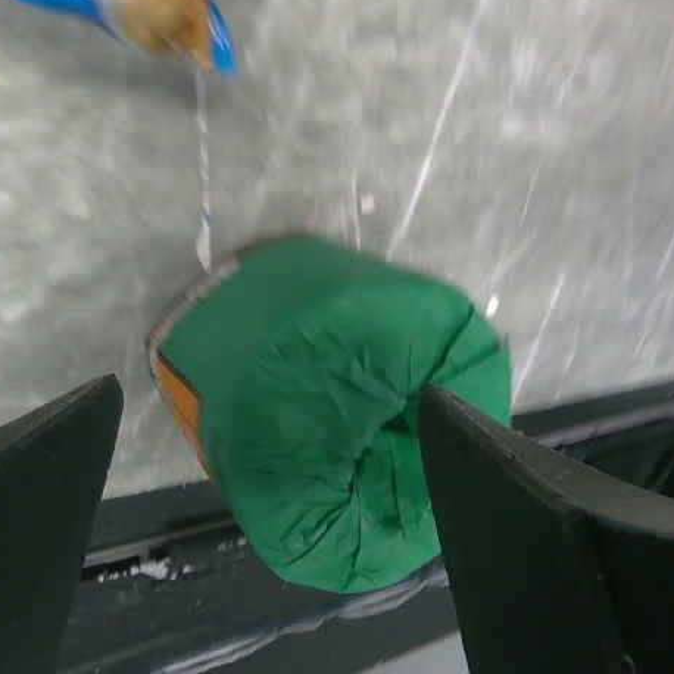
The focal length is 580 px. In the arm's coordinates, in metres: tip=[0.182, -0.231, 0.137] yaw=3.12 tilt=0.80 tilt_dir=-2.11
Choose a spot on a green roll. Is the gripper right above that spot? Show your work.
Green roll: at (293, 364)
Where the gripper would land: (219, 358)
Offset right in the picture ~ 0.016 m
Offset up in the picture ~ 0.001 m
Picture right, in the arm's axes = (cos(yaw), sin(yaw)) = (cos(3.12), sin(3.12)) = (-1.000, 0.022)
Picture up, in the arm's axes = (-sin(yaw), cos(yaw)) = (-0.022, -1.000)
Move = offset right * picture right + offset up * picture up = 0.016 * (-1.000, 0.022) + 0.001 * (-0.022, -1.000) = (-0.016, -0.001) m
New position = tip + move = (0.182, -0.231) + (-0.016, -0.001) = (0.166, -0.232) m
Length of the move = sqrt((-0.016)**2 + (-0.001)**2) = 0.016 m
Lined up (within 0.02 m)? 0.016 < 0.02, so yes
